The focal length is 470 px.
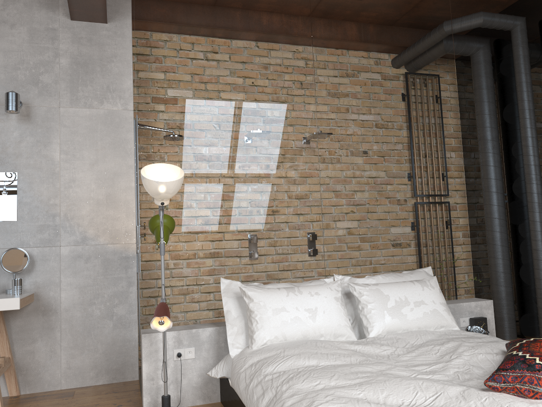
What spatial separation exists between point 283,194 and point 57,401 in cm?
221

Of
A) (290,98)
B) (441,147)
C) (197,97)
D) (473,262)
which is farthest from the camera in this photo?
(473,262)

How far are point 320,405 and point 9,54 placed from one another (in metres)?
3.57

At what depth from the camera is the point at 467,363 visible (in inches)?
93.5

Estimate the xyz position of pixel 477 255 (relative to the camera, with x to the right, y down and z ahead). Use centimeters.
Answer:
(234, 59, 530)

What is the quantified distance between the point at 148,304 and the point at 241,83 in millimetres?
1791

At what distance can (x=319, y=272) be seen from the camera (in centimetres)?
369

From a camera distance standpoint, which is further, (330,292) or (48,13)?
(48,13)

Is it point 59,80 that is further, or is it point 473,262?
point 473,262

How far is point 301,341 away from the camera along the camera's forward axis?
2849mm

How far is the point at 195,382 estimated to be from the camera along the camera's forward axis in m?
3.12

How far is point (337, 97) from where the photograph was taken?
389 centimetres

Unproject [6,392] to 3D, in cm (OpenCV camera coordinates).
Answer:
(-198, 141, 351)

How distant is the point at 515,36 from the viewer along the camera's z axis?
175 inches

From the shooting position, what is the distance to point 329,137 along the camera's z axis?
3833 mm

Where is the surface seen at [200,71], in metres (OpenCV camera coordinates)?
(-0.53, -1.00, 3.56)

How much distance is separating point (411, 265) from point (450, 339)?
3.90 feet

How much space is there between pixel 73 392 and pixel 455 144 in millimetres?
3751

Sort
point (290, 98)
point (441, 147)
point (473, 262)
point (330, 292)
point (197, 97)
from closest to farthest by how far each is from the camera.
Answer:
point (330, 292) < point (197, 97) < point (290, 98) < point (441, 147) < point (473, 262)

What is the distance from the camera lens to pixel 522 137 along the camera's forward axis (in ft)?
14.4

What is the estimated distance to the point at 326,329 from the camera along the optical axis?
2975 mm

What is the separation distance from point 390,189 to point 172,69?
2006 mm

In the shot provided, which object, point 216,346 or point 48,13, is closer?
point 216,346
